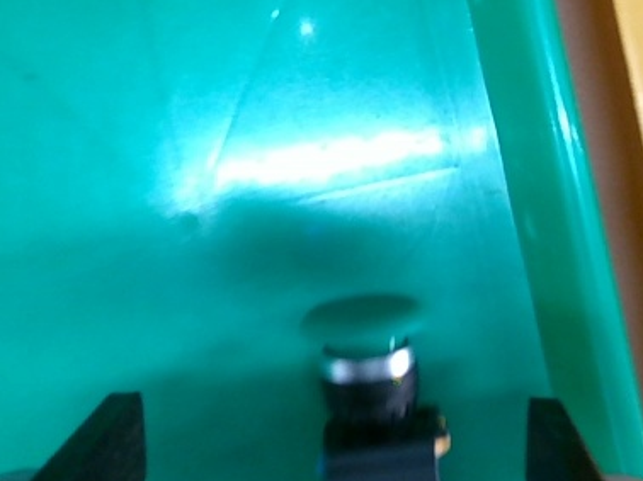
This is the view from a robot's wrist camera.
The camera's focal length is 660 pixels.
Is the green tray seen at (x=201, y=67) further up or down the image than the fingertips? up
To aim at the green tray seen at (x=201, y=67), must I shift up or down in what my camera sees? up
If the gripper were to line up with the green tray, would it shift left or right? left
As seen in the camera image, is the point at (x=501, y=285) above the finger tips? yes
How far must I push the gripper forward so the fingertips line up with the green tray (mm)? 63
